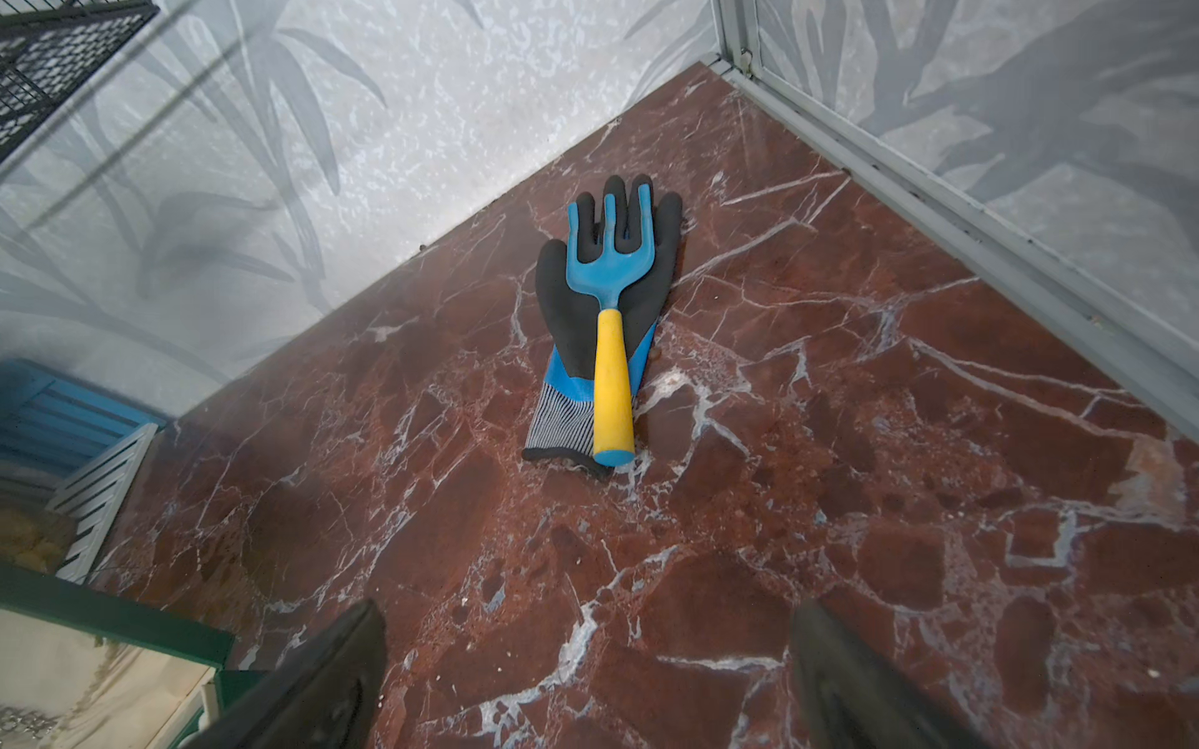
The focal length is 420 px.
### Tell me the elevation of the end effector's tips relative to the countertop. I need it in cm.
14.7

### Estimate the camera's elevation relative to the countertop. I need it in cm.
24.5

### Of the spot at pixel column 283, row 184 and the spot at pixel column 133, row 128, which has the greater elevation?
spot at pixel column 133, row 128

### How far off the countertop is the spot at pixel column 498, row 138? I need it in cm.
3.3

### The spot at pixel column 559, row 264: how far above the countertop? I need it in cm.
3.0

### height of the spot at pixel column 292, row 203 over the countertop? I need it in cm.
10.3

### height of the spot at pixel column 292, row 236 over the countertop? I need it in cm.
7.8

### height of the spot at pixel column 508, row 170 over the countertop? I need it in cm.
0.0

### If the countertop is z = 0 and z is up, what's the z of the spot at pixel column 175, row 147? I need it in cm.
19.9

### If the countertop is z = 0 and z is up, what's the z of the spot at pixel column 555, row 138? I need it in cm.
0.0

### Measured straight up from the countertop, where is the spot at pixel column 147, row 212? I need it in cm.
17.5

